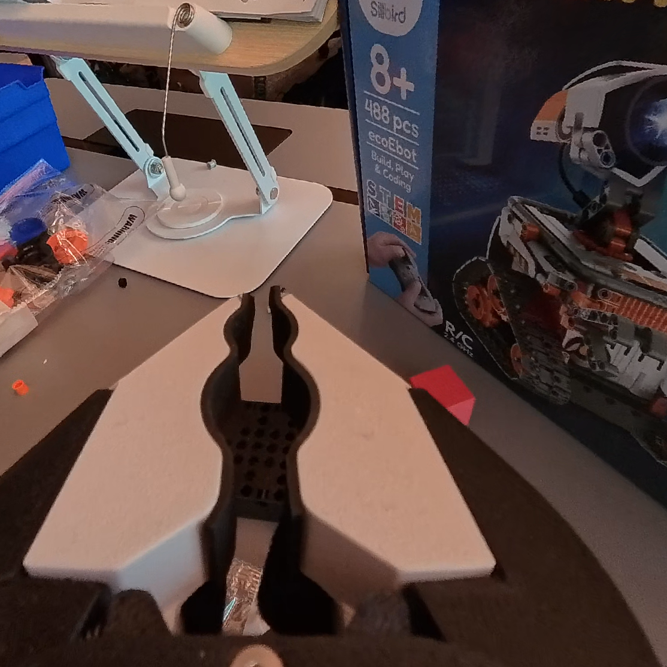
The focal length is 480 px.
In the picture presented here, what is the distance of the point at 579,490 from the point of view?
0.830 feet

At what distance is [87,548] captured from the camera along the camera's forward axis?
2.38 inches

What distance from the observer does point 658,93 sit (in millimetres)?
153

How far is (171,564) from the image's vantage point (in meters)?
0.06

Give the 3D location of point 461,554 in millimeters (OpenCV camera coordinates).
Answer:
(16, 30, 68)

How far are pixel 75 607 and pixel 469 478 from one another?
0.06 m

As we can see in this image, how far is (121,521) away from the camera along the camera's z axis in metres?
0.06

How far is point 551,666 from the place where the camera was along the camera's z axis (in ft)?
0.19

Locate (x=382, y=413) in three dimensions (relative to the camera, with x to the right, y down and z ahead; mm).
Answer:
(8, 15, 91)

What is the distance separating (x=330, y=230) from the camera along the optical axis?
41.0cm

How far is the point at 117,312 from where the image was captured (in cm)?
35.0

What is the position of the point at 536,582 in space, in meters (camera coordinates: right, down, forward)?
(0.025, 0.032, 0.066)

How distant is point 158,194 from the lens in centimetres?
45.2
